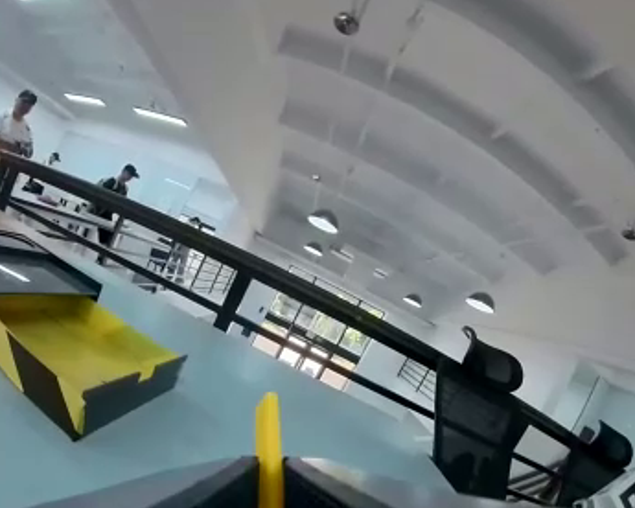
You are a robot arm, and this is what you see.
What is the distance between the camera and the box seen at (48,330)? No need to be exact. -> 0.3 m
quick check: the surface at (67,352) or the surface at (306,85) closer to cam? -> the surface at (67,352)
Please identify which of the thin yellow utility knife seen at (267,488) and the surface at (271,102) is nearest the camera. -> the thin yellow utility knife seen at (267,488)
